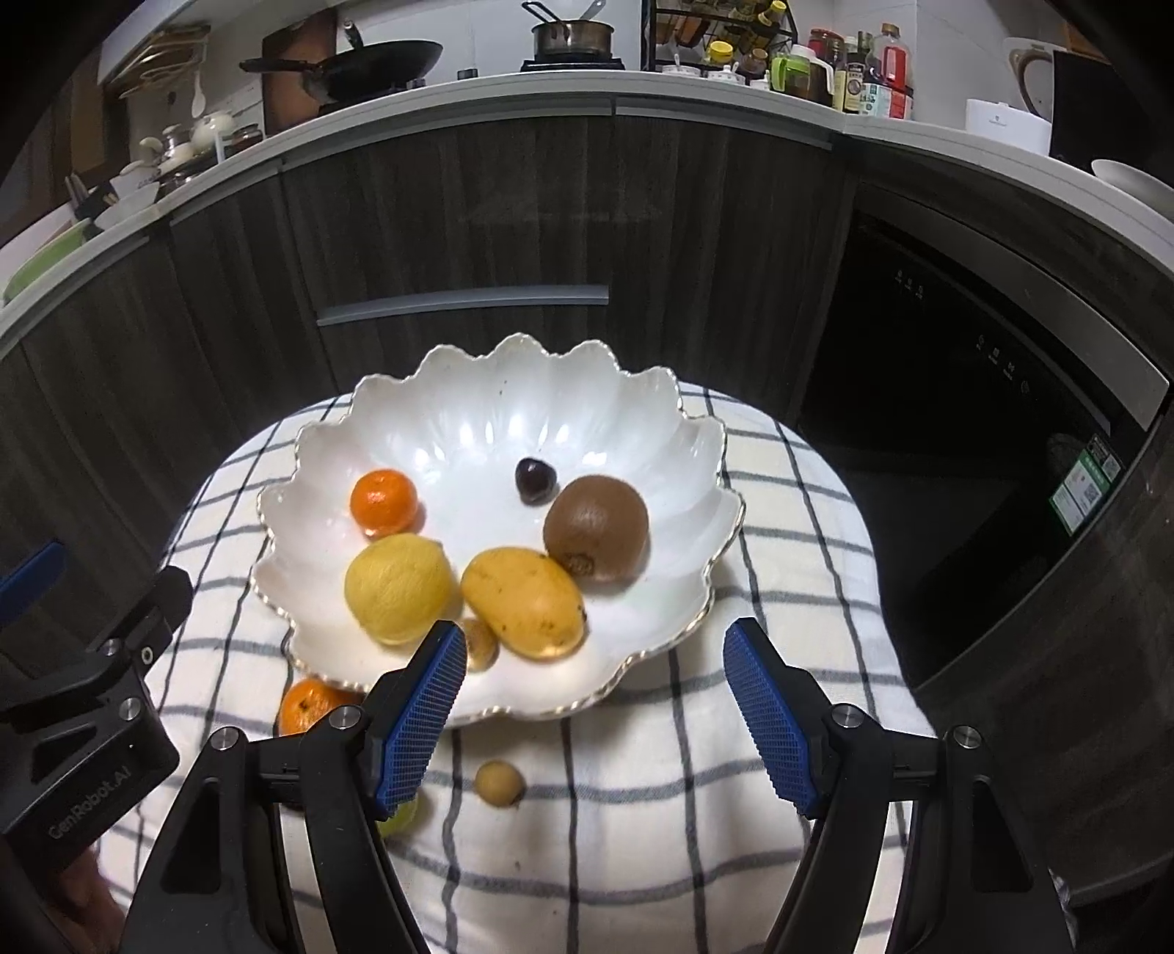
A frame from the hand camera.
> Going to the kiwi at 596,525 after the lemon at 401,584, would the gripper head left or right?
Right
> Was the camera aimed too far left to have the lemon at 401,584 centred?
No
